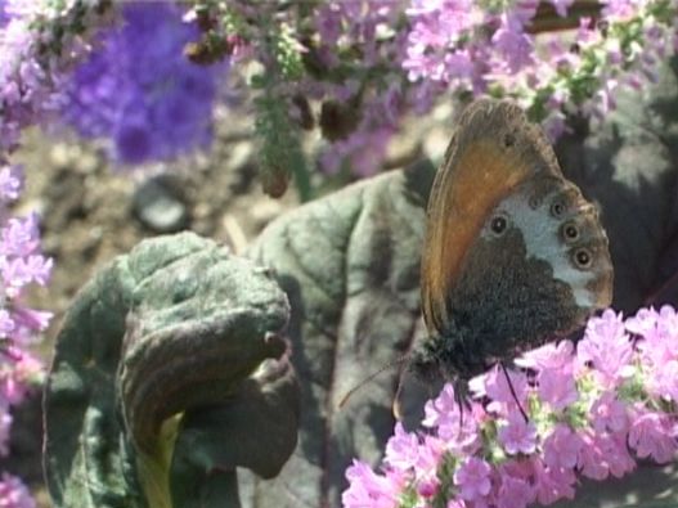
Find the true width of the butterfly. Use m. 0.015 m
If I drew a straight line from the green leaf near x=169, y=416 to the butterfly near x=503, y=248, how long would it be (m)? 0.032 m
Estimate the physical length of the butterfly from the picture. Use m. 0.024 m
